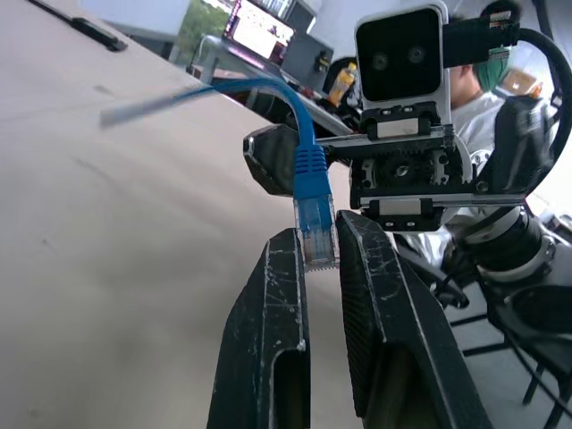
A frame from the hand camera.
Question: What distance is the surface at (224, 180) from the camera at, in cm?
Answer: 35.7 centimetres from the camera.

Question: Check if the surface at (232, 326) is closer to camera than the plug seen at (315, 234). Return a boolean.
Answer: true

Question: Give the depth of the surface at (131, 202) relative to the camera. Use cm.
Answer: About 25.6 centimetres from the camera.

Question: Q: distance between the plug seen at (315, 234) and the surface at (143, 180), in cm?
Answer: I get 23.1 centimetres.

Question: what depth is the surface at (213, 218) at
Use cm.
Answer: 29.3 centimetres or so.

